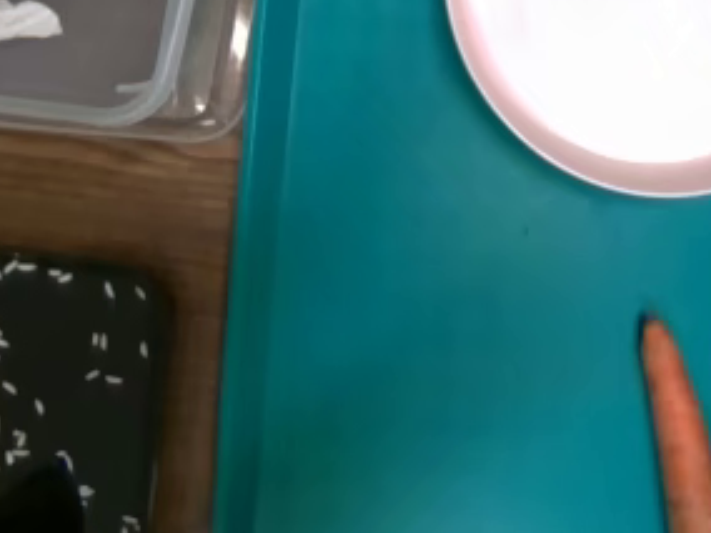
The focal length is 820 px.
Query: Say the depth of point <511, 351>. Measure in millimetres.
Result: 349 millimetres
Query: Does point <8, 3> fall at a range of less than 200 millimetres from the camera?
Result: no
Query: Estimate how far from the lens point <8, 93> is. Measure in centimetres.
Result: 35.0 centimetres
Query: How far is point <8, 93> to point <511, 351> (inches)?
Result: 9.2 inches
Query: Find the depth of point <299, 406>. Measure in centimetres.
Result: 35.6 centimetres
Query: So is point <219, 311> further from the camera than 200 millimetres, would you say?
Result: yes
